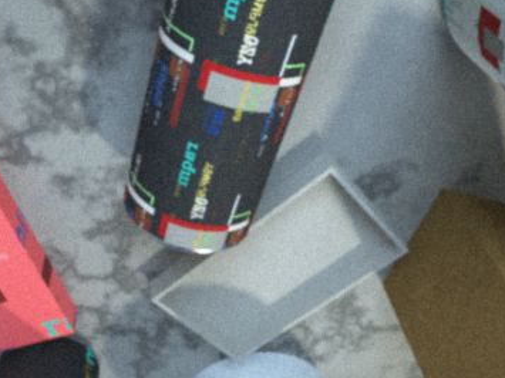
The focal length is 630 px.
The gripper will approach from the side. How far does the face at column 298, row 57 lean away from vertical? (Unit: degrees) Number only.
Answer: 52
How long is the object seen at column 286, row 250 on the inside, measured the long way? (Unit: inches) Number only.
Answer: 4
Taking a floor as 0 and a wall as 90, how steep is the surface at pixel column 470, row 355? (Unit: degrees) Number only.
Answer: 90
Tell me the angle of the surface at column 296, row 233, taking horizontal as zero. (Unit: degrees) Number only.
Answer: 0
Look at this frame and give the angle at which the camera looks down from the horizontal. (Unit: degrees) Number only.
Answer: 56
